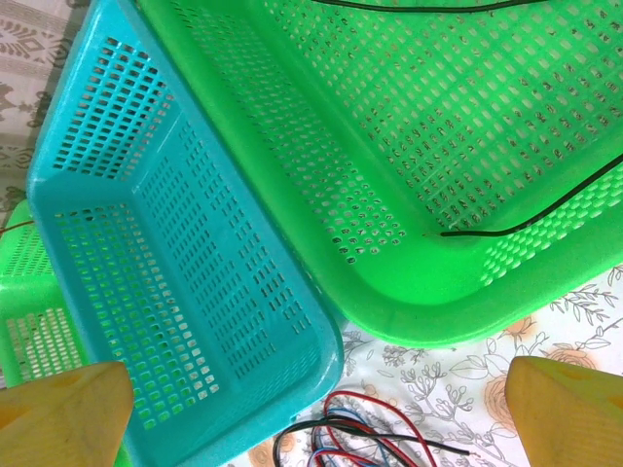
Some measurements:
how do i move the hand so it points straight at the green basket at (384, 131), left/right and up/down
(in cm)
5.2 to the right, 2.1 up
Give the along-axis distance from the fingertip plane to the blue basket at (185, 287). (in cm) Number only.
29.4
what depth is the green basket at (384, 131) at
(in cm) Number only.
28.0
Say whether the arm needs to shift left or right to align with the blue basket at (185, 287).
left
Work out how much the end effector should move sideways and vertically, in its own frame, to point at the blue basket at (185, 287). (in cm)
14.4 to the left, 16.5 down
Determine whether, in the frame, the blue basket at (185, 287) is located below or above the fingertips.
above
